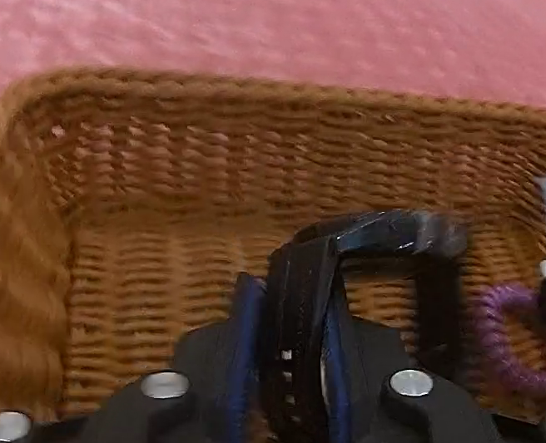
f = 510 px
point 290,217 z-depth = 22.8 centimeters
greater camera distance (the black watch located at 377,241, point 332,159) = point 332,159
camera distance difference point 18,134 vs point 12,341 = 2.5 centimeters
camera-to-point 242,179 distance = 21.5 centimeters
